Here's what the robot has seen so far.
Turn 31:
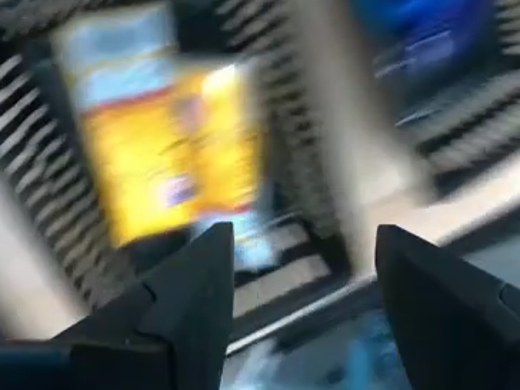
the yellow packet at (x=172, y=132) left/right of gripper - Left.
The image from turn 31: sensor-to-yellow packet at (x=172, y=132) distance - 19cm.
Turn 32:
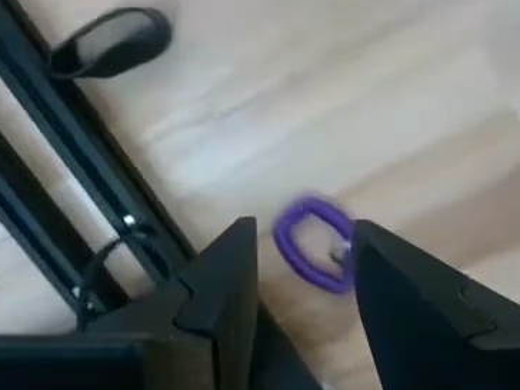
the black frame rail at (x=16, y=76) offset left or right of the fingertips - 13cm to the left.
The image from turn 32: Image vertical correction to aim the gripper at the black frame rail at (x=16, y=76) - Up.
